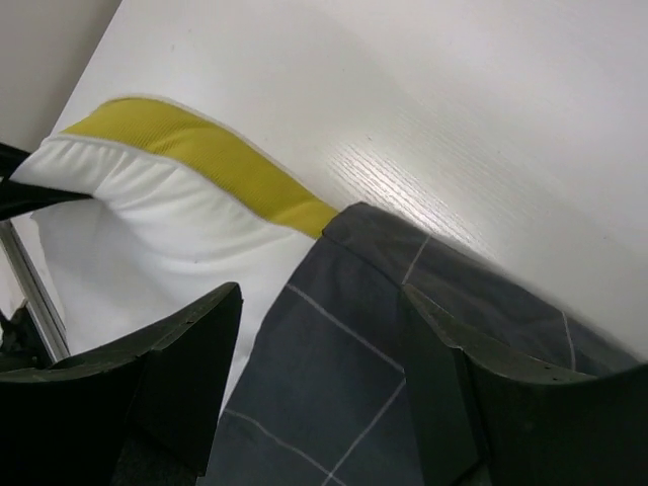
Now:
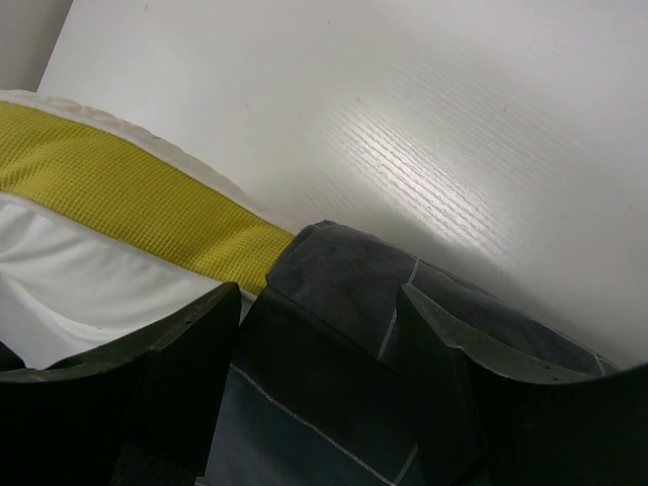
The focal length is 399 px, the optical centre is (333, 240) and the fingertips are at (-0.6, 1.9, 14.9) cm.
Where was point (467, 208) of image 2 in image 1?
[465, 235]
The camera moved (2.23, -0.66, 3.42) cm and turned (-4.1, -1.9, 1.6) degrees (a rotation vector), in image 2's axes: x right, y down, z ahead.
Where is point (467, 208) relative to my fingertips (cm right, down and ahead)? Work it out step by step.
In image 1: (465, 235)
Lens distortion: small
Corrected for the turn = (465, 235) rotated by (4.1, 1.9, -1.6) degrees = (480, 202)
Disparity in x = 480 - 467 = 13 px
Pixels from centre = 480 - 333 = 147 px
Depth = (focal length * move right - pixels from centre * move ahead) / disparity = (399 * 2.23 - 147 * 3.42) / 13 = (889.77 - 502.74) / 13 = 387.03 / 13 = 29.8 cm
Right of the camera = (x - centre x) * depth / focal length = (467 - 333) * 29.8 / 399 = 10.0 cm
Down from the camera = (y - centre y) * depth / focal length = (208 - 240) * 29.8 / 399 = -2.4 cm
From the fingertips = (right, down, depth) - fingertips = (10.0, -2.4, 29.8) - (-0.6, 1.9, 14.9) = (10.6, -4.3, 14.9) cm
Would closing now pinch that exact spot? no
